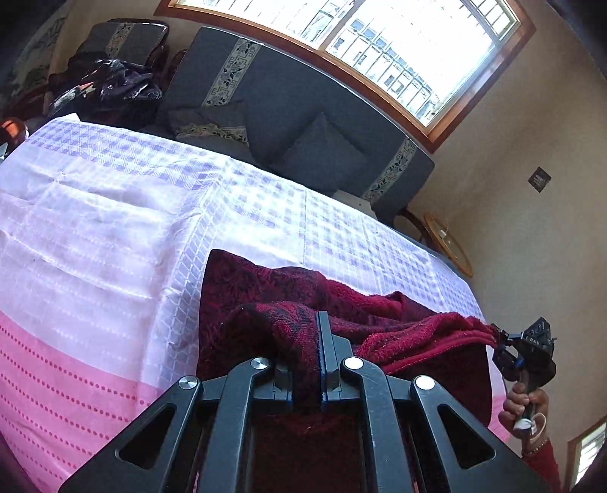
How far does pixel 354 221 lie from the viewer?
48.4cm

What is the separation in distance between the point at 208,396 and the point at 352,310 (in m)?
0.177

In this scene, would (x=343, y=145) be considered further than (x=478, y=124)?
No

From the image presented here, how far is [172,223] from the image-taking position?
23.4 cm

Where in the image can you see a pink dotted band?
[57,379]

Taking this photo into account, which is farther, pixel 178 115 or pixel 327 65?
pixel 327 65

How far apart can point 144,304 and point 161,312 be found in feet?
0.123

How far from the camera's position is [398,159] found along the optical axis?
1.206m

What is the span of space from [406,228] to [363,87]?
0.961m

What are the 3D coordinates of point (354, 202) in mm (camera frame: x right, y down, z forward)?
(283, -299, 1280)

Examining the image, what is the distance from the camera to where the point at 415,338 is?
0.117m

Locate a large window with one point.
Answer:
(398,45)

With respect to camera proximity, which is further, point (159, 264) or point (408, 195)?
point (408, 195)

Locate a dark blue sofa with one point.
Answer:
(303, 99)

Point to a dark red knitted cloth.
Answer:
(265, 288)

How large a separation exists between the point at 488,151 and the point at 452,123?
521 millimetres

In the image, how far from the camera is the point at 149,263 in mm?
193

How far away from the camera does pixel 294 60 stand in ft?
2.671

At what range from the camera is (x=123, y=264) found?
0.176m

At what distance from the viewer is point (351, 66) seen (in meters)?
1.051

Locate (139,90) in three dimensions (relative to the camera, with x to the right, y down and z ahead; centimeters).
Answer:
(-54.3, -54.6, 47.4)
